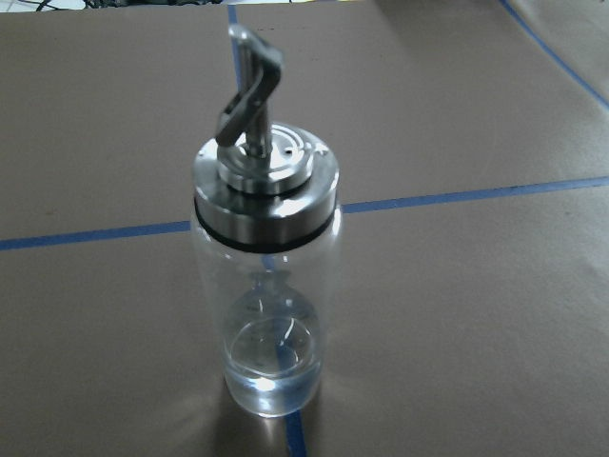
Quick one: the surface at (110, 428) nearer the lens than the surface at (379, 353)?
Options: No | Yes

Yes

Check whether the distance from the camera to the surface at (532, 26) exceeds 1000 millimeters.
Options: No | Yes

No

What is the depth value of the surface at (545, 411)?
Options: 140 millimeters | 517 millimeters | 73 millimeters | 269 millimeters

269 millimeters

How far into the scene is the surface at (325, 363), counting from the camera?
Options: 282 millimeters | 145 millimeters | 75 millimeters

282 millimeters

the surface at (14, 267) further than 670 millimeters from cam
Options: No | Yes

No

